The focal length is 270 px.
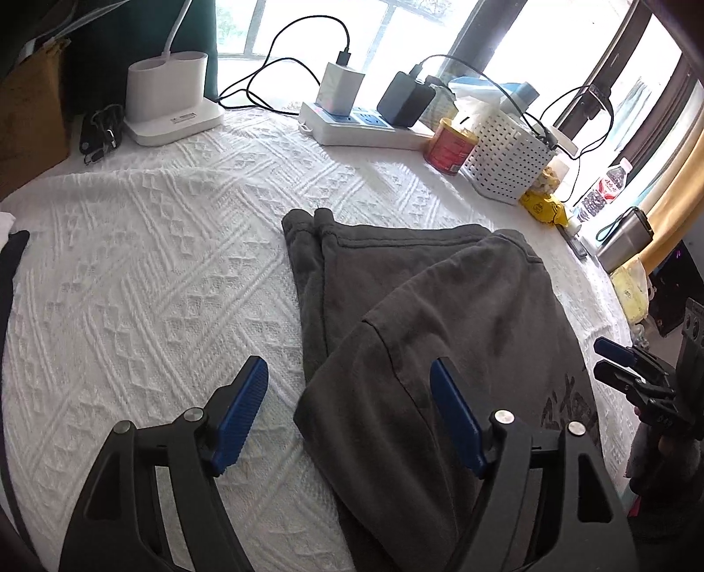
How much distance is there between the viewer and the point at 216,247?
0.483ft

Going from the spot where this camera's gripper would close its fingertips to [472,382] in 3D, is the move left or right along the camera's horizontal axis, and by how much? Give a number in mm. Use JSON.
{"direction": "right", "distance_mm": 72}

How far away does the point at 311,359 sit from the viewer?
126mm

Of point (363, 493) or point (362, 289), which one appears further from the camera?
point (362, 289)

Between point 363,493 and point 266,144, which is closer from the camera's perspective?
point 363,493

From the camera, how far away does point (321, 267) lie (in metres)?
0.149

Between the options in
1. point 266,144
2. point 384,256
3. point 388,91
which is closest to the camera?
point 384,256

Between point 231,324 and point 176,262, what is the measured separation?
52mm

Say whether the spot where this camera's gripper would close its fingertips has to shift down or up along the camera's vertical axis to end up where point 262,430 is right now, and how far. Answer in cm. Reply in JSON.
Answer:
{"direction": "down", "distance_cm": 2.9}

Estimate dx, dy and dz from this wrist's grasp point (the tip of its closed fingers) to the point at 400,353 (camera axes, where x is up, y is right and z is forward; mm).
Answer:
(4, 25, 1)

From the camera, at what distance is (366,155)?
27.1 cm

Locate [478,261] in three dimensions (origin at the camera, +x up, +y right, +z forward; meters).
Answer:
(0.023, 0.098, 0.188)

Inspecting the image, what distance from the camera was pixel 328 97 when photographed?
0.237 metres

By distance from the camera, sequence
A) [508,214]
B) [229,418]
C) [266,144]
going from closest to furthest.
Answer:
1. [229,418]
2. [266,144]
3. [508,214]

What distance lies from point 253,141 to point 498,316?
260 mm

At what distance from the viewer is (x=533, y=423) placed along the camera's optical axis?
0.138 metres

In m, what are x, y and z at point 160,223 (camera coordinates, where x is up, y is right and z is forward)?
(0.044, -0.124, 0.140)

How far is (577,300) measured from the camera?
27.7 cm

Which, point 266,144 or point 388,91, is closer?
point 266,144

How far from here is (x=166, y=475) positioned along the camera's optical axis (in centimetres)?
7.7

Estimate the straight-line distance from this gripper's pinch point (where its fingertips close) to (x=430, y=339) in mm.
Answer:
47

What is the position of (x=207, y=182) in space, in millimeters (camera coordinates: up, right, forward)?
(80, -105, 166)

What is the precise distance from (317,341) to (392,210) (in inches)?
5.81

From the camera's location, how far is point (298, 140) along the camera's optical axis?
0.245 metres

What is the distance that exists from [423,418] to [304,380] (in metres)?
0.061

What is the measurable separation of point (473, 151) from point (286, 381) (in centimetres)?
37.0

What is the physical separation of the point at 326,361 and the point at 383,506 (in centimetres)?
7.3
